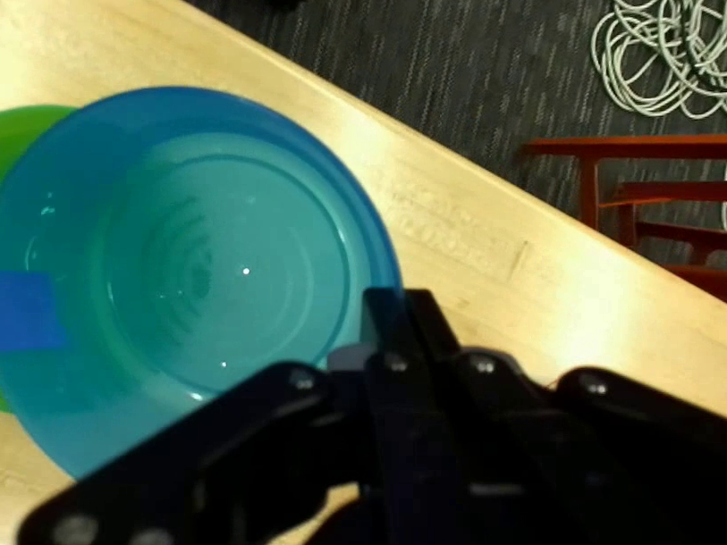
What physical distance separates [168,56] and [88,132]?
0.444 feet

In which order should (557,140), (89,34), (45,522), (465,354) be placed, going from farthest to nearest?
1. (557,140)
2. (89,34)
3. (465,354)
4. (45,522)

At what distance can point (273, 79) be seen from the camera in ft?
1.033

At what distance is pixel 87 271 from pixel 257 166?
58 millimetres

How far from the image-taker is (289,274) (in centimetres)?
20.1

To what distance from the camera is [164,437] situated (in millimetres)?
99

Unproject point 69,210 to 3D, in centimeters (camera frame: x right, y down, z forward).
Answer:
(-8.3, -1.8, 17.6)

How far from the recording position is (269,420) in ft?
0.346

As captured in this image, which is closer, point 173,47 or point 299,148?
point 299,148

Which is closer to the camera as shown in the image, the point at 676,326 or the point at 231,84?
the point at 231,84

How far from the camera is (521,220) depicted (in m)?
0.382

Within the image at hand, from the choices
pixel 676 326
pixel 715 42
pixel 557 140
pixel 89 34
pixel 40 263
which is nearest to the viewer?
pixel 40 263

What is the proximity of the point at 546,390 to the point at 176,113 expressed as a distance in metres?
0.122

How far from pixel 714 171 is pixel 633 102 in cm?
30.0

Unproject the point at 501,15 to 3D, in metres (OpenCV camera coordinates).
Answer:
(0.295, -0.561, 1.467)

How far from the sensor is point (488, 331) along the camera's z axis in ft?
1.249

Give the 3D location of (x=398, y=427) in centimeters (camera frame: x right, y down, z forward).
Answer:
(0.5, 2.3, 10.0)

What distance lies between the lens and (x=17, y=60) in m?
0.268

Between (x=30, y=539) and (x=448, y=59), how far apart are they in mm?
1449

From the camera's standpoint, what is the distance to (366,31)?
133.6 cm

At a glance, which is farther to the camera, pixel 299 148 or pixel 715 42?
pixel 715 42

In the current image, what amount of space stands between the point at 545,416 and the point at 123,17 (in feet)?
0.859

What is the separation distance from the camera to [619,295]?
41.6 centimetres
